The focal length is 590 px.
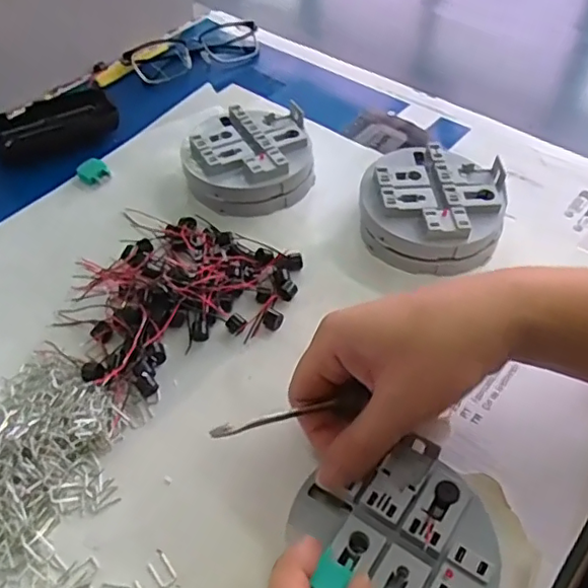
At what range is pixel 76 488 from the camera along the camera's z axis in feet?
1.066

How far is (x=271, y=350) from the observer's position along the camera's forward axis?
0.384 meters

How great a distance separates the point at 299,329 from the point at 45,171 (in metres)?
0.280

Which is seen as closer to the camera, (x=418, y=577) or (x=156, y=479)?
(x=418, y=577)

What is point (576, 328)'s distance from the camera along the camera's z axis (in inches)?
11.10

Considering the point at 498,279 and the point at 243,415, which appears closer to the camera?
the point at 498,279

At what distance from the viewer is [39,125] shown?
52.5 cm

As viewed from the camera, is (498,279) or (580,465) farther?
(580,465)

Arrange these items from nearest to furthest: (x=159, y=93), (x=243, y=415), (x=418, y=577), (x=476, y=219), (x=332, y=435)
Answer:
(x=418, y=577)
(x=332, y=435)
(x=243, y=415)
(x=476, y=219)
(x=159, y=93)

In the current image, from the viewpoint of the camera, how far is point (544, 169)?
48.8 centimetres

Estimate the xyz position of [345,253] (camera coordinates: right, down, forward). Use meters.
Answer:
(0.038, -0.029, 0.436)

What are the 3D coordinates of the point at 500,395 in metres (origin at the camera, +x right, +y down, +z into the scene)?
(0.125, 0.062, 0.359)

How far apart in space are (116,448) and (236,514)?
8.1cm

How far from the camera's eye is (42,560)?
0.303 meters

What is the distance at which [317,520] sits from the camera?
12.15 inches

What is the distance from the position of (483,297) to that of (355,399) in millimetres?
86

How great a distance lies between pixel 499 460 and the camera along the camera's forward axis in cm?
33.5

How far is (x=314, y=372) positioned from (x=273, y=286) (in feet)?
0.388

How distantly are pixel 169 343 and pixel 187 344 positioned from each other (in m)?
0.011

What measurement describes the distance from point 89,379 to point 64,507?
7.8cm

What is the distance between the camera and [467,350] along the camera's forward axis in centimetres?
28.1

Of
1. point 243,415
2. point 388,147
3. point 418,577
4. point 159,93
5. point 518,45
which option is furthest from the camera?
point 518,45

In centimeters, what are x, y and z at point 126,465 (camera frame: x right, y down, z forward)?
(-9.5, 9.7, 33.5)
